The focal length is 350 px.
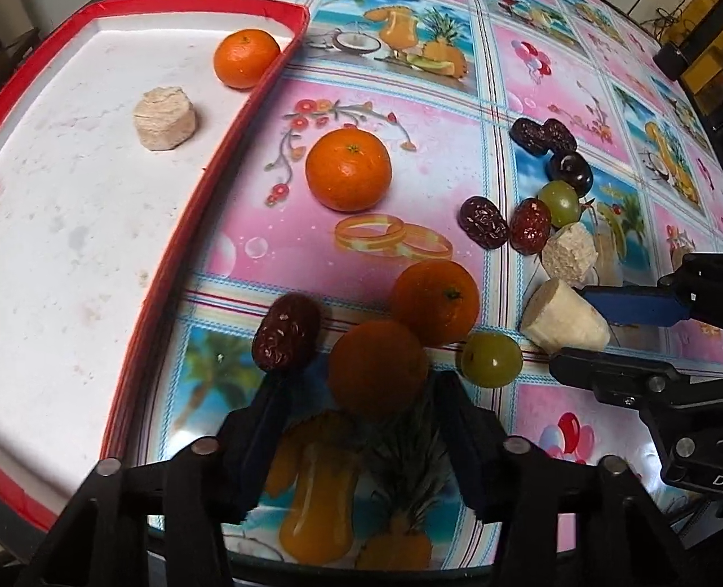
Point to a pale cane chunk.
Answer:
(567, 323)

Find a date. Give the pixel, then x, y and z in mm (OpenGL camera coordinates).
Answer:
(288, 332), at (-26, -14, -122)

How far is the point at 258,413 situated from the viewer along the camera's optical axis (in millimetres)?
90

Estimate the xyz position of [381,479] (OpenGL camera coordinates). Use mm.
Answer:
(8, -74, -124)

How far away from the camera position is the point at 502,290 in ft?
0.51

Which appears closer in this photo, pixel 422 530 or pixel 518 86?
pixel 422 530

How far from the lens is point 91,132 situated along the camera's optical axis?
13.8cm

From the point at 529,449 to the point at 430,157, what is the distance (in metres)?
0.15

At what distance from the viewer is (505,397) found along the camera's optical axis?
14.2 centimetres

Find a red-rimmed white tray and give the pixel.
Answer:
[40,235]

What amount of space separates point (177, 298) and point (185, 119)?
0.09 meters

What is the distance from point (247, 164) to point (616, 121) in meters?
0.31

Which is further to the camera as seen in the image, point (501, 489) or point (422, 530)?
point (422, 530)

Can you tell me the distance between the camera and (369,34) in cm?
19.7

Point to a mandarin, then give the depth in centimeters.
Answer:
(245, 58), 14.0 centimeters

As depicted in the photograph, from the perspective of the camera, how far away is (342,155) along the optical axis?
5.07 inches

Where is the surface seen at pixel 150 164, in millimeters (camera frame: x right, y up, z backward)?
(-104, 63, -141)

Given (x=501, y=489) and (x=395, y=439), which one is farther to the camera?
(x=395, y=439)

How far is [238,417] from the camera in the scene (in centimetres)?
8.9

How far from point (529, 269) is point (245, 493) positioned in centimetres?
15.7

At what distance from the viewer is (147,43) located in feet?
0.54

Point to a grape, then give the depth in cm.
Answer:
[492, 359], 12.7 cm
